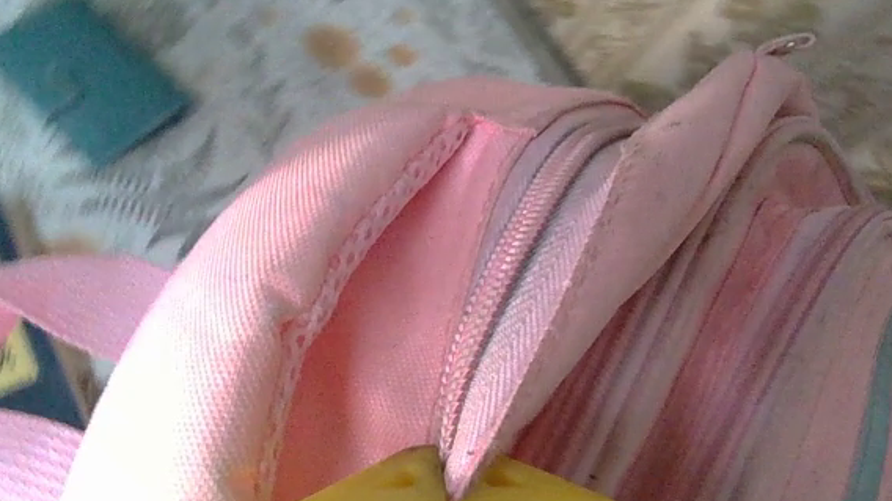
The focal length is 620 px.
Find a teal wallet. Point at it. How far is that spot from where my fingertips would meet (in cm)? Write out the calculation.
Where the fingertips would meet: at (449, 481), depth ~ 9.3 cm
Teal wallet: at (96, 87), depth ~ 37.6 cm
Forward = object depth - fingertip depth = 37.6 - 9.3 = 28.3 cm
Right of the fingertips ~ -21.5 cm
Down from the fingertips ~ -13.5 cm
Distance = sqrt(forward**2 + right**2 + down**2) = sqrt(28.3**2 + (-21.5)**2 + (-13.5)**2) = 38.0 cm
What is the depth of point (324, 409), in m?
0.100
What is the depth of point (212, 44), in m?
0.434
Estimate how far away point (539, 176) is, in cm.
10.1
